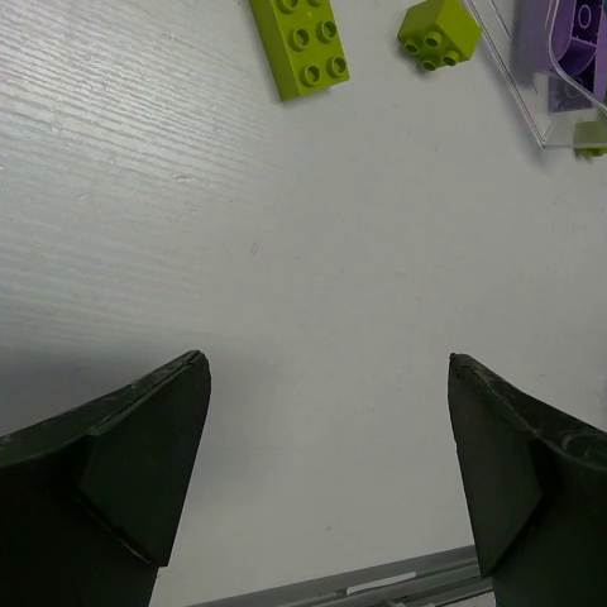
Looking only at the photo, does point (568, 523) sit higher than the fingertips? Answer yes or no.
No.
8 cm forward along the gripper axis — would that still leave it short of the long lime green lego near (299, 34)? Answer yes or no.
Yes.
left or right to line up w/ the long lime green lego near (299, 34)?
Left.
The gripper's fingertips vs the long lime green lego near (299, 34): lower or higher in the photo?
Lower.
